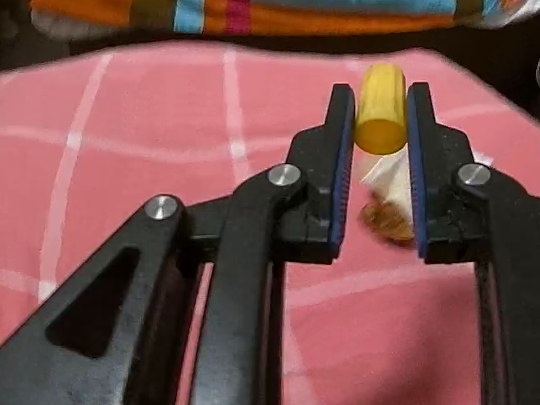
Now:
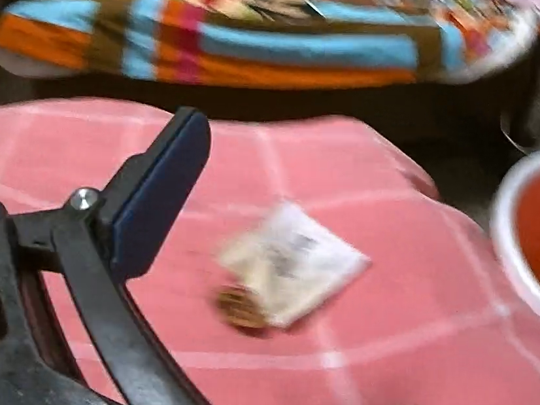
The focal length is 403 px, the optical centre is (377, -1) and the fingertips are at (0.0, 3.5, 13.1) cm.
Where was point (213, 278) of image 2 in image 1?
[361, 198]
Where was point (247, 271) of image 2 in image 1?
[388, 184]
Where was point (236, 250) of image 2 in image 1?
[377, 169]
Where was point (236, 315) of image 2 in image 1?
[385, 229]
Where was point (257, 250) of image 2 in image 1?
[398, 164]
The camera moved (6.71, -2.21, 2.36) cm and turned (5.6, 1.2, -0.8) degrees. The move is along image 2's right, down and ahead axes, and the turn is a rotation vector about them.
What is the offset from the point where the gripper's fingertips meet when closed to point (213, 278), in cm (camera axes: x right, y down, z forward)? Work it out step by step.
In image 1: (361, 198)
Lens distortion: too large to triangulate
Depth by eye: about 16.0 cm
Right of the camera: about -8.6 cm
Down from the camera: about 14.6 cm
From the fingertips = (right, down, depth) - fingertips = (-8.6, 14.6, 16.0) - (0.0, 3.5, 13.1) = (-8.6, 11.1, 2.9) cm
Would closing now pinch that exact spot? no
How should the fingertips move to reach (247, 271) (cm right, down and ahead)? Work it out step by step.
In image 1: (388, 184)
Lens distortion: too large to triangulate
Depth by eye: about 16.5 cm
Right of the camera: about -6.7 cm
Down from the camera: about 14.1 cm
From the fingertips = (right, down, depth) - fingertips = (-6.7, 14.1, 16.5) - (0.0, 3.5, 13.1) = (-6.7, 10.6, 3.4) cm
Would closing now pinch that exact spot? no
